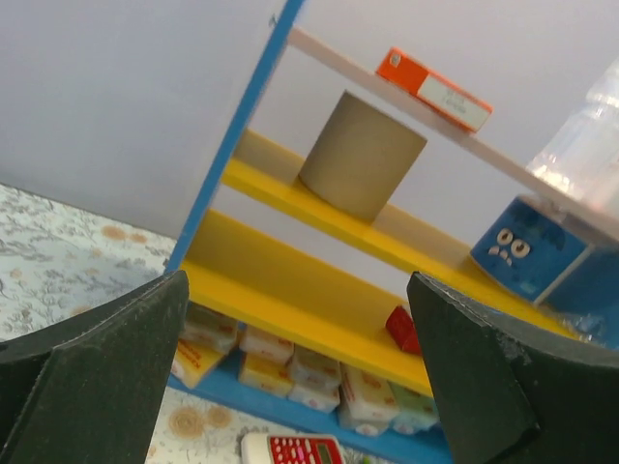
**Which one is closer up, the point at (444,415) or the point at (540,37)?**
The point at (444,415), it seems.

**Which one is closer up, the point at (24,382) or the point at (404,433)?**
The point at (24,382), it seems.

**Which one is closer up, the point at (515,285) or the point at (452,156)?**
The point at (515,285), it seems.

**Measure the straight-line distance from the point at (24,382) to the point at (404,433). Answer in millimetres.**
I'd say 600 mm.

